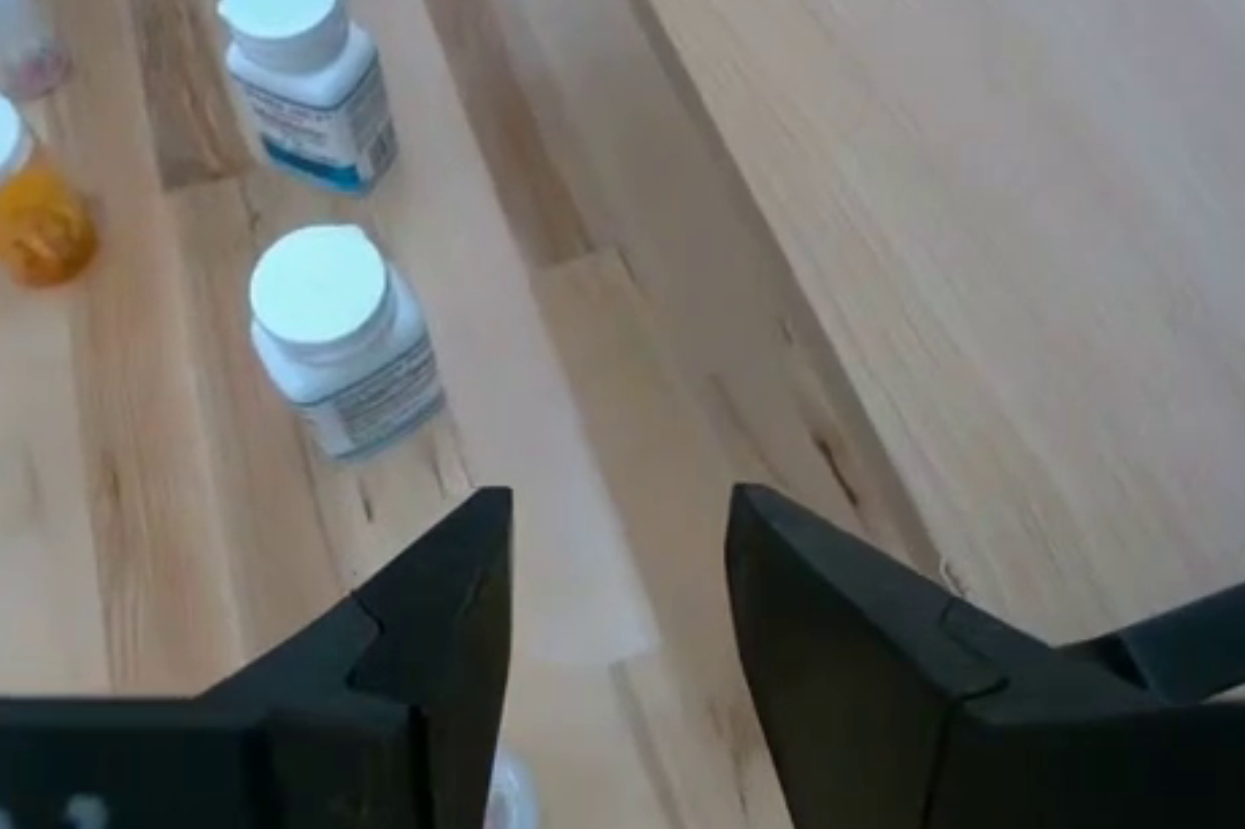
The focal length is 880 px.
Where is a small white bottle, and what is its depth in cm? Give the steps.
Position in the image: (341, 328)
Edge pixels: (274, 377), (413, 294)
Size in the image = sqrt((413 - 274)^2 + (377 - 294)^2) = 162 px
Actual size ≈ 4.8 cm
Distance = focal length * actual size / size in the image = 880 * 4.8 / 162 = 26.1 cm
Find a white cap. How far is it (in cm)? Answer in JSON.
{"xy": [279, 6], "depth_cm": 29.3}
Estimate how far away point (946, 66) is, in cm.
19.8
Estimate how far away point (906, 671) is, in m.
0.063
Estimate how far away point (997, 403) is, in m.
0.163
